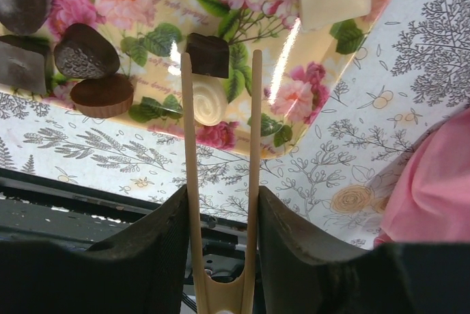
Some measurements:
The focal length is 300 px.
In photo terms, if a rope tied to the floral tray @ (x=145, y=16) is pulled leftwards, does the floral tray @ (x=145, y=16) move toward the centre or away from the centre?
Away from the centre.
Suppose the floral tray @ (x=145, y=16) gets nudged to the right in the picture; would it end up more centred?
Yes.
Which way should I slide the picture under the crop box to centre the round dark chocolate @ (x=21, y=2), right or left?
Right.
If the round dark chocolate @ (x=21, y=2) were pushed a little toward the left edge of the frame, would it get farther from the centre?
Yes.
